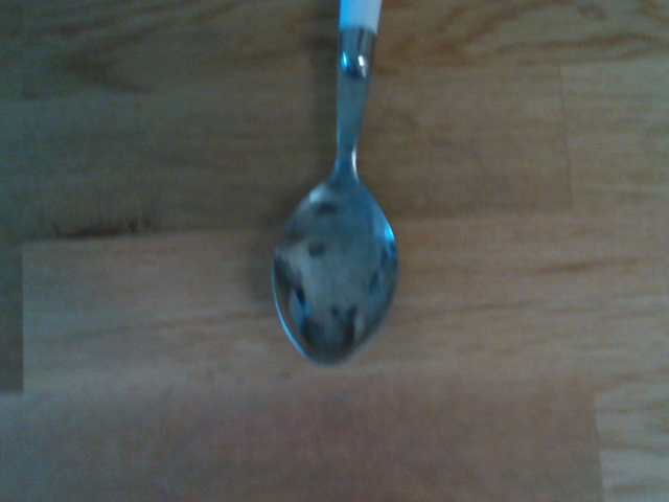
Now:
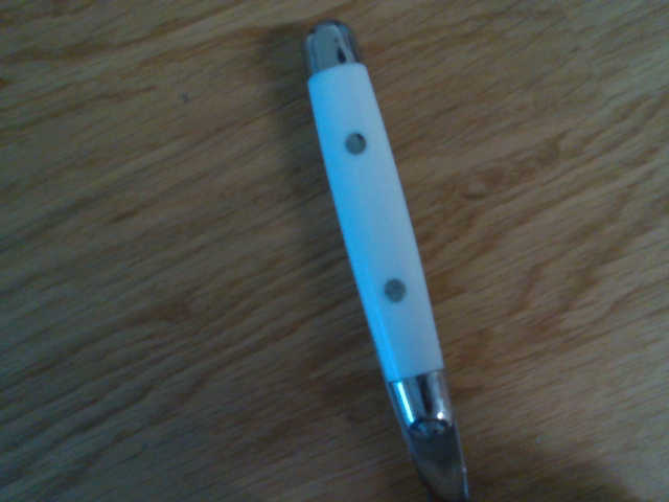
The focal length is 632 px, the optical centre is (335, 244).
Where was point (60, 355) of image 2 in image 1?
out of view
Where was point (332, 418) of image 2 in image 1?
[300, 58]
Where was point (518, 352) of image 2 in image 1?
[429, 58]
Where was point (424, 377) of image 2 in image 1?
[361, 33]
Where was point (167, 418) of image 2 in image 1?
[201, 23]
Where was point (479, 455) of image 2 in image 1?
[380, 109]
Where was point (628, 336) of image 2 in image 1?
[501, 70]
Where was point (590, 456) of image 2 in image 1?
[447, 132]
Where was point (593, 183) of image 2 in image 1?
out of view
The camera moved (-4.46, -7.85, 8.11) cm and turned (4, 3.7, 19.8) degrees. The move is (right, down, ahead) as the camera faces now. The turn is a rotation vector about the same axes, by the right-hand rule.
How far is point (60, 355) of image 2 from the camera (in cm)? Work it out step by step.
Match in image 1: out of view, so can't triangulate
Depth: about 14.6 cm
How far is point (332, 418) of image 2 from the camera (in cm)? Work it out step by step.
Match in image 1: (300, 58)
Lens distortion: small
Corrected for the turn = (300, 58) rotated by (-4, -3.7, -19.8) degrees = (207, 132)
Parallax in y = 132 - 418 = -286 px
Pixels from centre = 132 - 244 = -112 px
Depth = (focal length * move down - pixels from centre * move ahead) / parallax = (632 * (-7.85) - (-112) * 8.11) / (-286) = (-4961.2 - (-908.32)) / (-286) = -4052.88 / (-286) = 14.2 cm
